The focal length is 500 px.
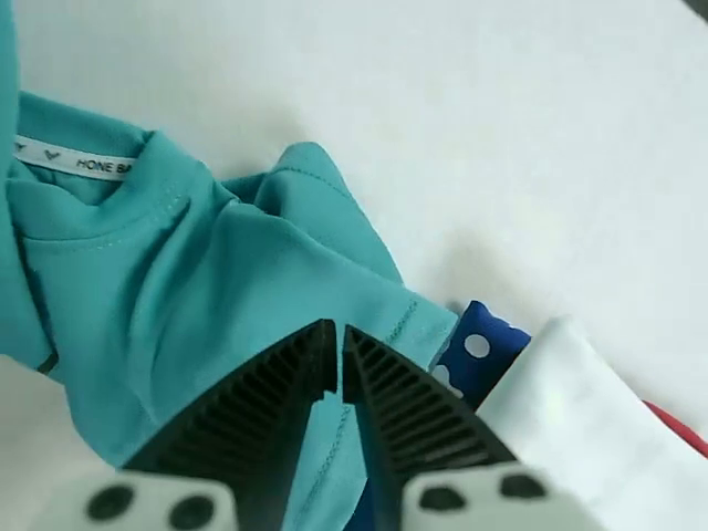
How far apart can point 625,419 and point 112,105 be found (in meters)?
0.234

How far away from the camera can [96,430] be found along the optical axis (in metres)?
0.190

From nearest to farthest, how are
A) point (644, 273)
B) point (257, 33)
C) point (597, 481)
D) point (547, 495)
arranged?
point (547, 495) → point (597, 481) → point (257, 33) → point (644, 273)

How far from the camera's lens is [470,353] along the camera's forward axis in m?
0.215

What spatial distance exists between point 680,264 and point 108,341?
0.265 m

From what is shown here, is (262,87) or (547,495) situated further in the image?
(262,87)

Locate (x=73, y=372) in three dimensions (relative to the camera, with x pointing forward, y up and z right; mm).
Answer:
(185, -39, -108)

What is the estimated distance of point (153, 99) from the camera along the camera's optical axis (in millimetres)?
206

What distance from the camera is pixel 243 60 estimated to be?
8.34 inches

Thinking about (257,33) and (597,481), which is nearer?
(597,481)

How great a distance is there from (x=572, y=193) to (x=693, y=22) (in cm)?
11.0

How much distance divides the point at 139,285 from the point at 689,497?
224mm

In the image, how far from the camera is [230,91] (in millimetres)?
211

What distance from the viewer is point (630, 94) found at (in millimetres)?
245

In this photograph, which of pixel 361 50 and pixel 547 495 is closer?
pixel 547 495

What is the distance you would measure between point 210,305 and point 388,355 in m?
0.092

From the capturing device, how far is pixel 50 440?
203 millimetres

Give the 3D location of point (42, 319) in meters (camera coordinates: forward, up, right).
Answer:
(0.186, -0.020, -0.120)

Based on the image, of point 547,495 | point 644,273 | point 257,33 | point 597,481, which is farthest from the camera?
point 644,273

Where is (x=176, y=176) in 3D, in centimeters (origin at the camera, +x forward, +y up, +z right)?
(19.2, 3.4, -7.2)

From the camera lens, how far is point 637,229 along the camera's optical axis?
248mm

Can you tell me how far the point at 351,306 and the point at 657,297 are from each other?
16.5 cm

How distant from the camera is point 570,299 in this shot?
9.56 inches
